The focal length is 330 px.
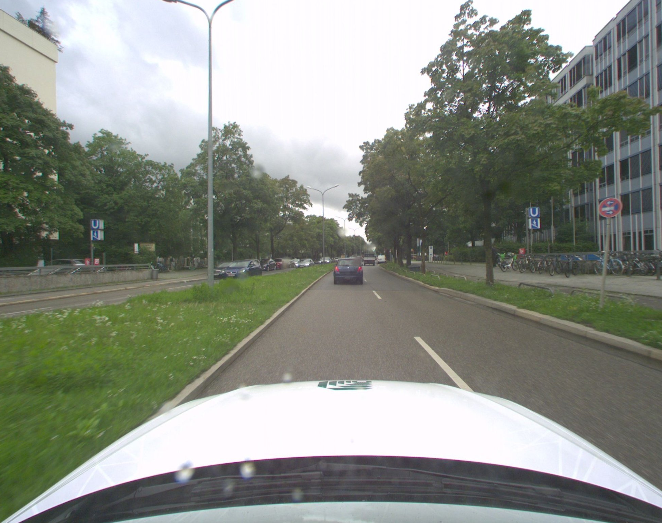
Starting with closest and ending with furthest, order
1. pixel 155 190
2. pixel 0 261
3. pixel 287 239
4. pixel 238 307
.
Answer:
pixel 238 307, pixel 0 261, pixel 155 190, pixel 287 239

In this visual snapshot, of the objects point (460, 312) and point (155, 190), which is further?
point (155, 190)

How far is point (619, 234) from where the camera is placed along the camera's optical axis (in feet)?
98.0

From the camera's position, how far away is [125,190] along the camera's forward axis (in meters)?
38.4

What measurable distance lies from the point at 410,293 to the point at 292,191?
4091 cm

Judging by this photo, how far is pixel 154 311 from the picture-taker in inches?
318

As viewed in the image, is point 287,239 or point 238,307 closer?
point 238,307

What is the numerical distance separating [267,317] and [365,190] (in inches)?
1273

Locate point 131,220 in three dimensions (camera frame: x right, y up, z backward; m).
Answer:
(-22.95, 4.63, -38.58)

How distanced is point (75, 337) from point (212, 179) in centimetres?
693

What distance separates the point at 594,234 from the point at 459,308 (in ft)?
108

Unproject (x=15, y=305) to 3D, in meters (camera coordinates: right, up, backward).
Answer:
(-12.58, -1.70, -13.53)

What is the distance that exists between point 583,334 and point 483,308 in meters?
4.21

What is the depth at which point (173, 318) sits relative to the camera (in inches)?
284

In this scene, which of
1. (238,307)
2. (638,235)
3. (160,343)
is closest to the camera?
(160,343)

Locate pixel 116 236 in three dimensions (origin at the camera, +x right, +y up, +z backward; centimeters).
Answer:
(-2556, 294, -4009)

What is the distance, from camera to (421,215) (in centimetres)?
2772

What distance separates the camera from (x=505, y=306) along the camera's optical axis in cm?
904

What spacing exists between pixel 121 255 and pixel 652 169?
4962 cm

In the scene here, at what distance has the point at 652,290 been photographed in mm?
10040

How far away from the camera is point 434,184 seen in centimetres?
1193

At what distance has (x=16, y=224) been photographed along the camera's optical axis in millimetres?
20921

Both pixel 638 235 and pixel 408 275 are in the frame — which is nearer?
pixel 408 275
